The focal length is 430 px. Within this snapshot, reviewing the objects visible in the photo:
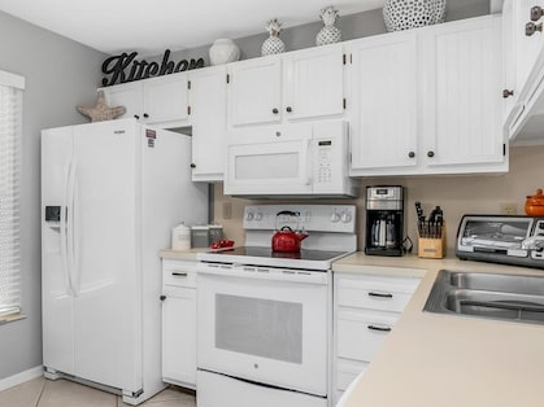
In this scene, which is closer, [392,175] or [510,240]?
[510,240]

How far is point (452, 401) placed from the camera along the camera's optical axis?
69 centimetres

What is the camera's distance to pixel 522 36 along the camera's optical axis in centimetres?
154

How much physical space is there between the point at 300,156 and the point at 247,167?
0.36m

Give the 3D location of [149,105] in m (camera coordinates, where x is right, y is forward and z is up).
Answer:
(-0.91, 3.16, 0.73)

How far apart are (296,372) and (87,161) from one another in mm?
1779

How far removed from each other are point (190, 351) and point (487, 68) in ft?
7.53

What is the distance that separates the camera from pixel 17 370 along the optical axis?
109 inches

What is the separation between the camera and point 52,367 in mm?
2833

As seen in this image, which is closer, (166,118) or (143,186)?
(143,186)

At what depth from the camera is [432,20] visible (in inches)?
97.2

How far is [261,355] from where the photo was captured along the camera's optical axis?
2.33 meters

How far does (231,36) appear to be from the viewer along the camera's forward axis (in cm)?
313

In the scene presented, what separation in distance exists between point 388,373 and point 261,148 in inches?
78.1

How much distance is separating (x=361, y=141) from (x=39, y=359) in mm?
2606

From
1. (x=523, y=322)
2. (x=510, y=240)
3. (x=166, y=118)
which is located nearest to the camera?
(x=523, y=322)

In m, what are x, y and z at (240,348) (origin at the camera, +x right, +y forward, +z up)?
(-0.18, 2.39, -0.80)

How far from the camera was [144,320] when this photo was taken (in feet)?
8.59

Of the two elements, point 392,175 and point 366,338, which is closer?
point 366,338

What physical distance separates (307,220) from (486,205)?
1061 mm

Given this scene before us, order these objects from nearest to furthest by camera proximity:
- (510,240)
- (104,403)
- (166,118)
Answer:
(510,240), (104,403), (166,118)

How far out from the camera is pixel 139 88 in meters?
3.22

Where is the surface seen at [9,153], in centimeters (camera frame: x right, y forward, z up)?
(-174, 277, 33)
